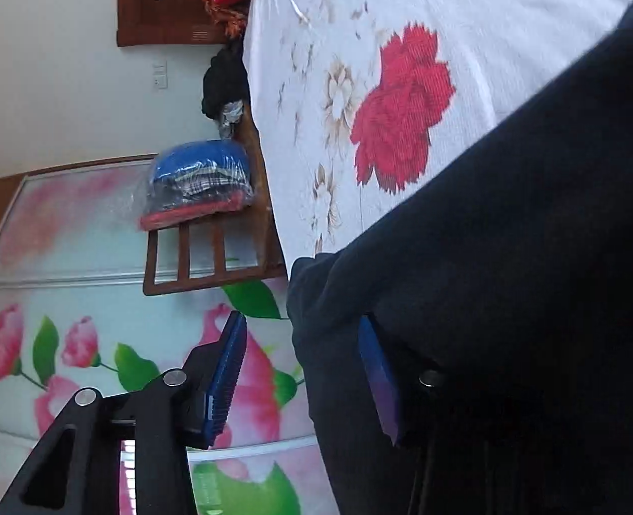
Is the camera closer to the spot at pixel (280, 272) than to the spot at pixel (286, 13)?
no

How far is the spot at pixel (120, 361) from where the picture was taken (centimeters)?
103.1 centimetres

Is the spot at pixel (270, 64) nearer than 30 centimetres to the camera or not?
no

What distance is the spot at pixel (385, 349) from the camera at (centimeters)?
9.0 centimetres

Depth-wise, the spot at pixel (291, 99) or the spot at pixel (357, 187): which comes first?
the spot at pixel (357, 187)

